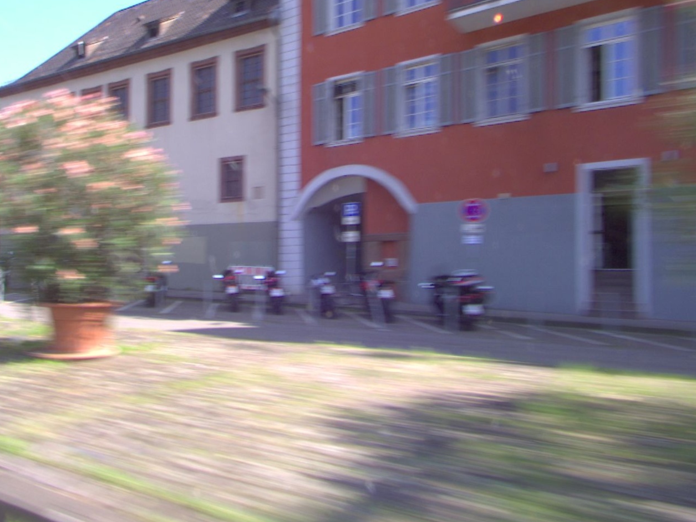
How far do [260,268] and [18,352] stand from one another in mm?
14176

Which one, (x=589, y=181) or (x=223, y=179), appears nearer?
(x=589, y=181)

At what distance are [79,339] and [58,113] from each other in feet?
7.41

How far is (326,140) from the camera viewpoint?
1912 centimetres

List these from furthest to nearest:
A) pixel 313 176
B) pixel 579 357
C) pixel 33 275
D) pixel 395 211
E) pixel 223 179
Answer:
pixel 223 179 > pixel 313 176 > pixel 395 211 > pixel 579 357 > pixel 33 275

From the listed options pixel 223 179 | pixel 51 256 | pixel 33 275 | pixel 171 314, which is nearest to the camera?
pixel 33 275

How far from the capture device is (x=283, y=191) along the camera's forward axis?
2006cm

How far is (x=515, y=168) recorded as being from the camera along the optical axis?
15897 millimetres

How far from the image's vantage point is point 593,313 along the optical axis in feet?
48.0

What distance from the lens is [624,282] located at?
15193mm

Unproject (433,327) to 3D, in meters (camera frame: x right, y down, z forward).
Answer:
(1.98, 1.51, 13.21)

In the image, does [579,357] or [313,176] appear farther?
[313,176]

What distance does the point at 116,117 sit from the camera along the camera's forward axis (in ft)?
19.9

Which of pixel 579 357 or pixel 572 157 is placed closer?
pixel 579 357

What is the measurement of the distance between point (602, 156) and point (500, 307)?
4.64 metres

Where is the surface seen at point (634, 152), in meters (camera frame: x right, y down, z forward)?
(7.14, -2.64, 14.50)

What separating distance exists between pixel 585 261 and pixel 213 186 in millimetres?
13588

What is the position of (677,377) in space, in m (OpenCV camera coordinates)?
(4.66, 1.59, 8.33)

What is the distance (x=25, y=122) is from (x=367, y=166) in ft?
45.6

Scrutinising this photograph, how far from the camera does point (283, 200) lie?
2006cm

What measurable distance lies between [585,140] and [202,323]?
36.0 feet

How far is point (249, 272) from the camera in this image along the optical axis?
20230 millimetres

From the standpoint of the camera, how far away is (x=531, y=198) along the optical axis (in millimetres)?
15688
